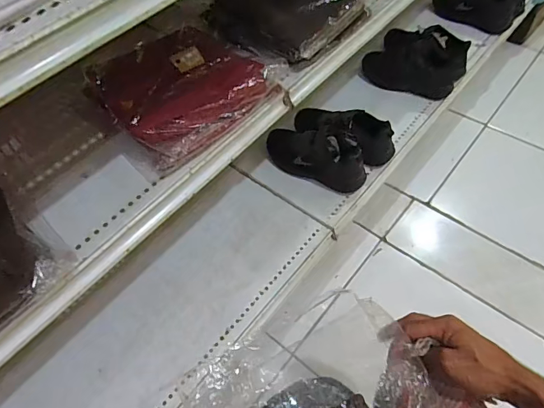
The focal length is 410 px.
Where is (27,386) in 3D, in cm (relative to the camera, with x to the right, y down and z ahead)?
(-38.1, 28.4, 63.6)

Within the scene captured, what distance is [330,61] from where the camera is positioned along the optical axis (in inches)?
25.42

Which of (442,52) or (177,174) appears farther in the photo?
(442,52)

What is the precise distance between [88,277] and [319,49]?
439 millimetres

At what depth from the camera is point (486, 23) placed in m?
1.087

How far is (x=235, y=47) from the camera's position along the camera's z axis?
0.608 meters

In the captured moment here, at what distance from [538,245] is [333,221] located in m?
0.551

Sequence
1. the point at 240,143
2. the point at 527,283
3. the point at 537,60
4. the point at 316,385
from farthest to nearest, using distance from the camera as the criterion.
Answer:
the point at 537,60, the point at 527,283, the point at 240,143, the point at 316,385

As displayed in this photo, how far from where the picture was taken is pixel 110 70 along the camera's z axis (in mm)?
546

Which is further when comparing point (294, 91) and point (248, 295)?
point (248, 295)

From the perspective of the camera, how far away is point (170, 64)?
0.575 metres

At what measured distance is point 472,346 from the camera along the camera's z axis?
1.412 ft

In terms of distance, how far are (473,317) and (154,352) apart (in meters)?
0.609

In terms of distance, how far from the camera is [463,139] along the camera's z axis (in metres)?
1.097

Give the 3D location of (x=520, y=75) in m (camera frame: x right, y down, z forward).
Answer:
(0.748, -0.388, 1.242)

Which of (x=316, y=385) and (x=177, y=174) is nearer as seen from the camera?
(x=316, y=385)

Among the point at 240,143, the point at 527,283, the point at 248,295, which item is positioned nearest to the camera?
the point at 240,143

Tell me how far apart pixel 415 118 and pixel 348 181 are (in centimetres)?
26.0

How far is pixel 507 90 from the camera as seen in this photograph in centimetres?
121.3

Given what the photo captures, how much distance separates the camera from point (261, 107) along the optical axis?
0.566 metres

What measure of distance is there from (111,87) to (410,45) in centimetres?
71.6

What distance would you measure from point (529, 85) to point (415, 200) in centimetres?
55.9

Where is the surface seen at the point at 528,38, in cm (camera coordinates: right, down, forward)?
(85.1, -54.8, 136.7)
